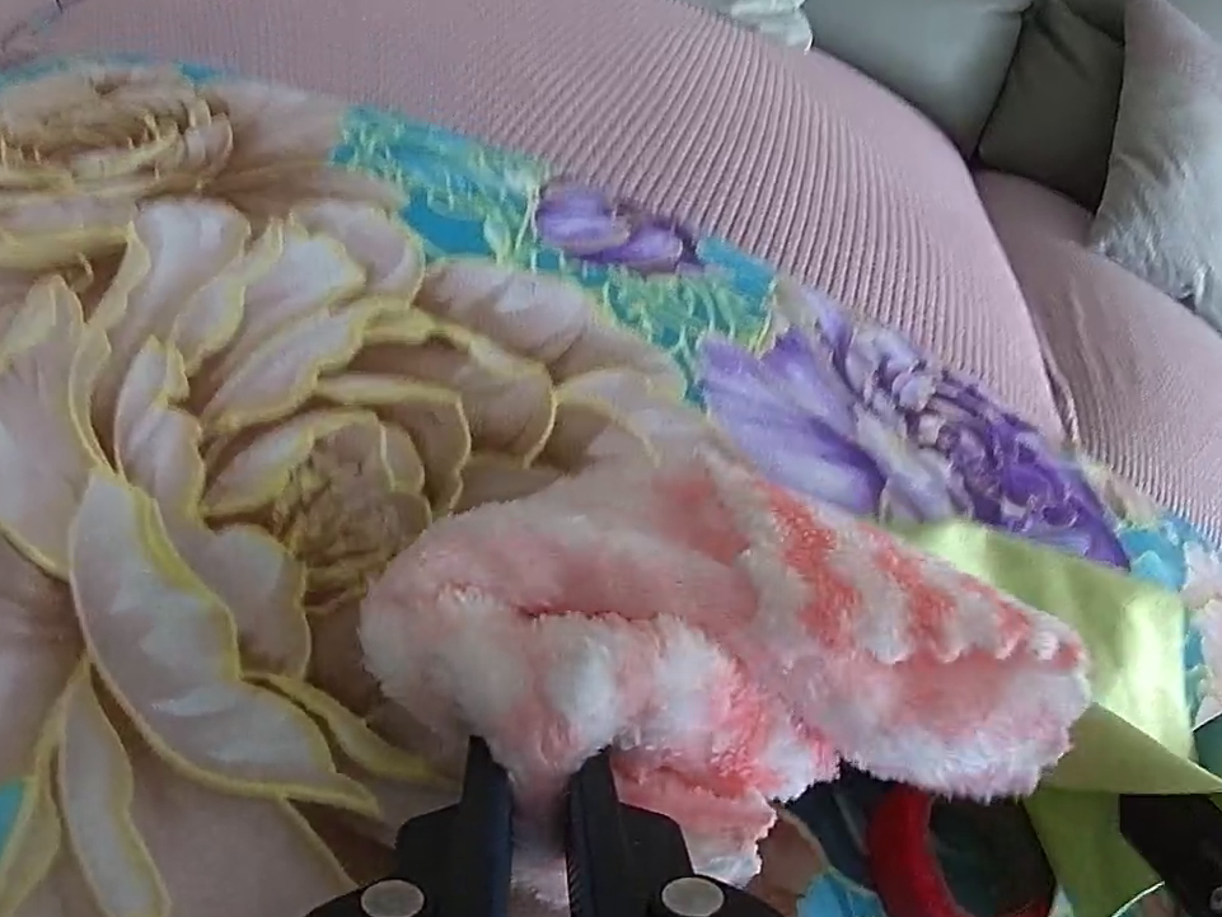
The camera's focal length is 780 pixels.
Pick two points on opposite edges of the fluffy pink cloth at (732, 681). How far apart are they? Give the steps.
True span ≈ 6.7 cm
Edge pixels: (666, 467), (772, 808)
Span in the image = √((772 − 666)² + (808 − 467)²) = 357 px
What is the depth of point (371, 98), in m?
0.333
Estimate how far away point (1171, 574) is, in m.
0.266
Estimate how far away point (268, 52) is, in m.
0.348
